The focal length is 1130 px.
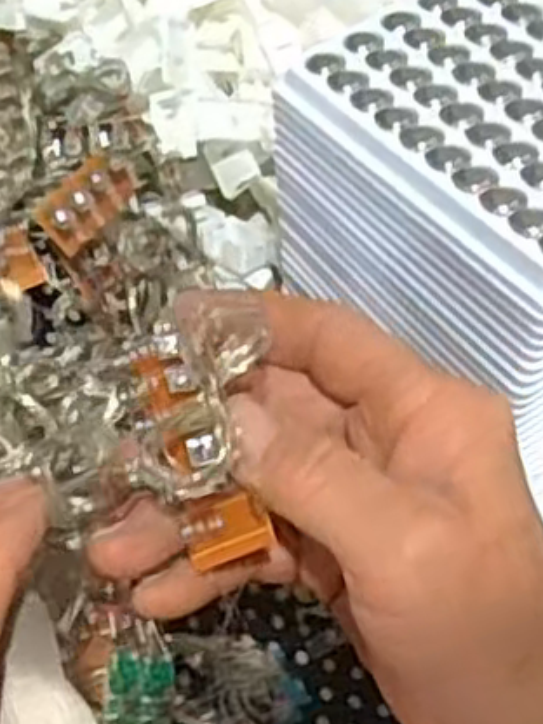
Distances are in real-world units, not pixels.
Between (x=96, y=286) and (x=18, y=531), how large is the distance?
20.4 centimetres

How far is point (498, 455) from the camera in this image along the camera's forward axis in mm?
260

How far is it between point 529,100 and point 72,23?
243mm

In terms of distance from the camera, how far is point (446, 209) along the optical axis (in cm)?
34.1

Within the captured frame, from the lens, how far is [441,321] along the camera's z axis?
1.197 ft

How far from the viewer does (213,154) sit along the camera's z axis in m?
0.491

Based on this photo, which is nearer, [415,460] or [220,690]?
[415,460]

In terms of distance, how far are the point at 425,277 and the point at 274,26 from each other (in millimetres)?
178

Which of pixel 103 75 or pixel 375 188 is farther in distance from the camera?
pixel 103 75

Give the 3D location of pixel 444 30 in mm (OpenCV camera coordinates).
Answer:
(56, -108, 381)

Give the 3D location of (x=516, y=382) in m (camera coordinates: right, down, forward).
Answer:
(0.073, 0.006, 0.345)

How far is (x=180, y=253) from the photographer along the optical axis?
0.459m

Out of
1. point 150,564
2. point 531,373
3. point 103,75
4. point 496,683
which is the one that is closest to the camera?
point 496,683

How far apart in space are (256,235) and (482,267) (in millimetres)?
160

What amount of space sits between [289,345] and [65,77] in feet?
0.830

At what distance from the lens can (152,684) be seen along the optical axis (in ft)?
0.915

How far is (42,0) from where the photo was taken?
0.522 meters

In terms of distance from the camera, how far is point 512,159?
1.128ft

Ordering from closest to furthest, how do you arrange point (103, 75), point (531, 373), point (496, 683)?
point (496, 683) → point (531, 373) → point (103, 75)

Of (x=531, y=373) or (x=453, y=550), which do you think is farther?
(x=531, y=373)

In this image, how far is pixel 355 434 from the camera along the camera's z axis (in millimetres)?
285

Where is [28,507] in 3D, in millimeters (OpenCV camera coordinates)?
(-56, 33, 254)

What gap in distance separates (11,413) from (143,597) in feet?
0.440
